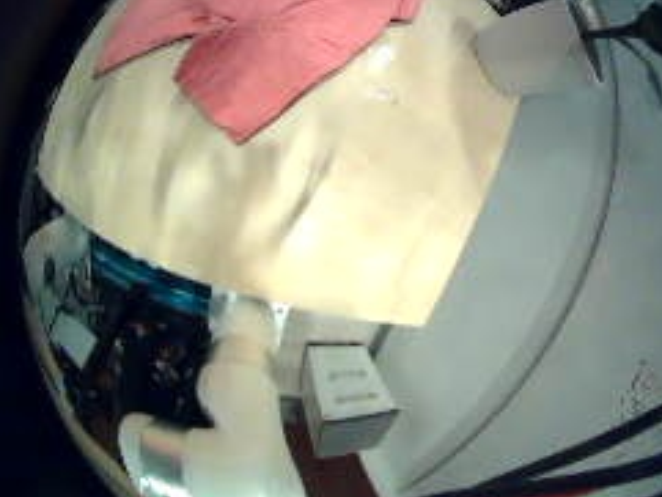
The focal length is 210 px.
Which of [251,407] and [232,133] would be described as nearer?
[251,407]

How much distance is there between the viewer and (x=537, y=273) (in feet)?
1.53

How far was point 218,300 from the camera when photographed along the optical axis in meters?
0.35

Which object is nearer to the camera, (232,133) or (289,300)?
(232,133)

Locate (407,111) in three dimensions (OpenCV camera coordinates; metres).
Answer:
(0.106, -0.212, 0.261)

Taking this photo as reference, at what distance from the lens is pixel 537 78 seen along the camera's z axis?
156 mm

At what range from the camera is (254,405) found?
6.46 inches

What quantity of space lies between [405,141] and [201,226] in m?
0.32

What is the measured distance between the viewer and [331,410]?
820 mm

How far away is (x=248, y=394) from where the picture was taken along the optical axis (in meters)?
0.17

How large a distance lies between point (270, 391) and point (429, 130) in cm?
41.8

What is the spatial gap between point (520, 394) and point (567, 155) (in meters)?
0.91

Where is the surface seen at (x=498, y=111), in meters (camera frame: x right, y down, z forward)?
(0.321, -0.288, 0.271)

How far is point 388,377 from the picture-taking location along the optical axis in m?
1.03

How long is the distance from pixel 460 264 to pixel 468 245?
95 millimetres

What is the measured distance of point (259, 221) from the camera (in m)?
0.29

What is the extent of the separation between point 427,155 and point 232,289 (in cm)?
37.2

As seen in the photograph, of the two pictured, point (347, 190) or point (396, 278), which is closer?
point (347, 190)

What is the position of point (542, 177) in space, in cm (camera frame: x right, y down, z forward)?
(77.0, -27.4, 47.4)

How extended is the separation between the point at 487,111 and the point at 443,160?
6.30 inches

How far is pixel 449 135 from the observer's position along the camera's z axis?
28.1 centimetres

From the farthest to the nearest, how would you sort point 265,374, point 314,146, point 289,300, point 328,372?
point 328,372 > point 289,300 > point 314,146 > point 265,374

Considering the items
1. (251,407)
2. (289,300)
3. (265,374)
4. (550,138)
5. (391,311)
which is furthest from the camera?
(550,138)
